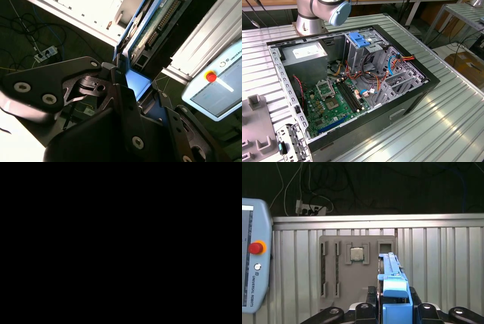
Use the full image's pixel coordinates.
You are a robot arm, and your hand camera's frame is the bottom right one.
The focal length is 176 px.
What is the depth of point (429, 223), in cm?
48.2
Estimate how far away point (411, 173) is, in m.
1.304
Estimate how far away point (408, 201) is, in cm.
130.8
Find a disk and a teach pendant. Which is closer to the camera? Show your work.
Disk: pixel (390, 271), depth ≈ 16.9 cm
Teach pendant: pixel (253, 255), depth ≈ 44.5 cm
Depths: 16.9 < 44.5
Closer to the camera: disk
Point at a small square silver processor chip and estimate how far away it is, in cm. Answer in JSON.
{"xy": [356, 254], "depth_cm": 46.0}
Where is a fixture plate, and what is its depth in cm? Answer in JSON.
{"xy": [329, 269], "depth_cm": 47.0}
